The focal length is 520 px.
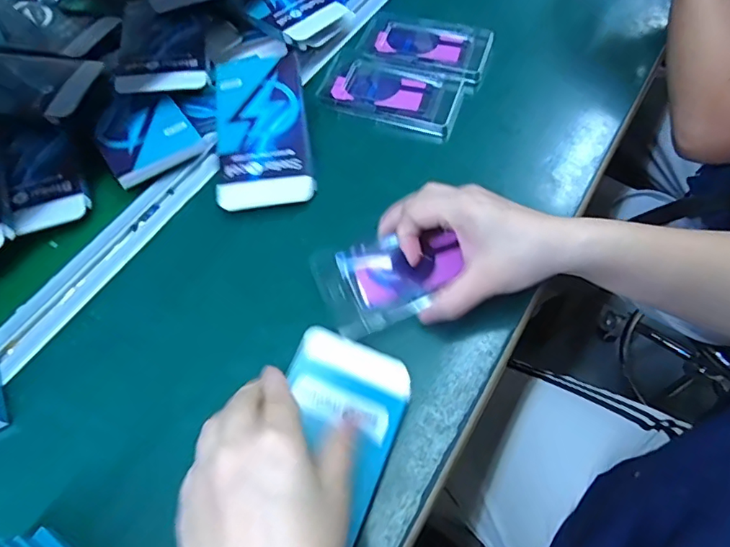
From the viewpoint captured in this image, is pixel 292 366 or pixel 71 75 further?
pixel 71 75

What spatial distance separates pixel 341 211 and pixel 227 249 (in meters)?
0.095

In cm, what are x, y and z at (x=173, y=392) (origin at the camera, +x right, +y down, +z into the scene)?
(-13.0, 8.1, 36.7)

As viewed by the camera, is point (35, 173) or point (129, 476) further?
point (35, 173)

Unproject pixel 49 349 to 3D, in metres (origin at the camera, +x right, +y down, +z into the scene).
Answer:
(-0.228, 0.055, 0.399)

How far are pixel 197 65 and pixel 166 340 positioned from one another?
0.258 m

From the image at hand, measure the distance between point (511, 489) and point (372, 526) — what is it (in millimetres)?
242

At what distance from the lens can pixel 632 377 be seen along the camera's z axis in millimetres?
932

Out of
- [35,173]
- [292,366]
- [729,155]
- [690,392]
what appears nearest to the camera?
[292,366]

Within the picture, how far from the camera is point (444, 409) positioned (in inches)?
13.48

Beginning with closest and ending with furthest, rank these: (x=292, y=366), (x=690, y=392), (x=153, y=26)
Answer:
(x=292, y=366) → (x=153, y=26) → (x=690, y=392)

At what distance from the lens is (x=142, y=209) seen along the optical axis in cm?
46.2

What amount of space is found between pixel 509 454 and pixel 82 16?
0.623 metres

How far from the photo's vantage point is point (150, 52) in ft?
1.617

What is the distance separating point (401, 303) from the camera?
370mm

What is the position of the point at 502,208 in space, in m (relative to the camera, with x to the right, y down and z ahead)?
(0.095, -0.045, 0.348)

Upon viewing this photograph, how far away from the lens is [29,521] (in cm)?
32.9

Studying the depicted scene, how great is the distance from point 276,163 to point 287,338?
160 mm

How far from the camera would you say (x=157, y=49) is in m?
0.496

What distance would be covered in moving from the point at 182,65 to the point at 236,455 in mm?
372

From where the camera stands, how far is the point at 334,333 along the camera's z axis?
1.175 feet

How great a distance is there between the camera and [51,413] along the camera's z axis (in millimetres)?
368

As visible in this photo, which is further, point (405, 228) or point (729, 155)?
point (729, 155)
